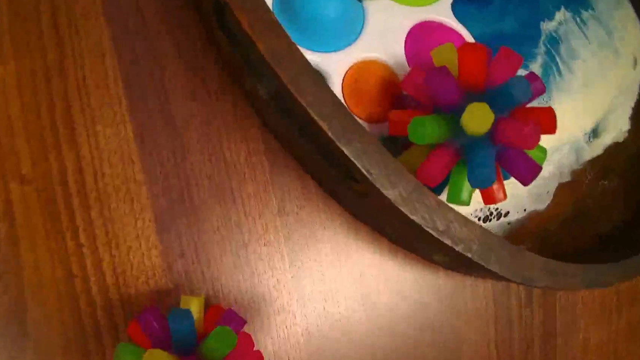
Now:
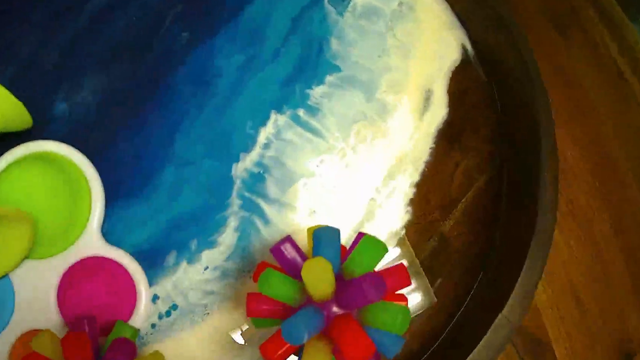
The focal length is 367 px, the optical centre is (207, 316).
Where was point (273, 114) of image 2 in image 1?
[563, 8]
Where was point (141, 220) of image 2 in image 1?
[476, 19]
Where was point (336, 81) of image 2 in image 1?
[593, 15]
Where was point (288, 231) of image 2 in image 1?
[571, 88]
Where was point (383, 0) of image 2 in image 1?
out of view
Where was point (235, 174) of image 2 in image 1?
[542, 28]
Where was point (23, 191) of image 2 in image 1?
out of view
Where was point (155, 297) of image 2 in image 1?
hidden
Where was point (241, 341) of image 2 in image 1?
hidden
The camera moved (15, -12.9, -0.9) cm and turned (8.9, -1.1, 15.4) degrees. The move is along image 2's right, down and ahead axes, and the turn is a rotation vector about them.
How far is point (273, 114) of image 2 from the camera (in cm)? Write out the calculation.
In image 1: (563, 8)
Lens distortion: too large to triangulate
Estimated depth: about 20.2 cm
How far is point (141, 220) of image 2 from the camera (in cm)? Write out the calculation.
In image 1: (476, 19)
Lens distortion: too large to triangulate
Estimated depth: about 20.2 cm
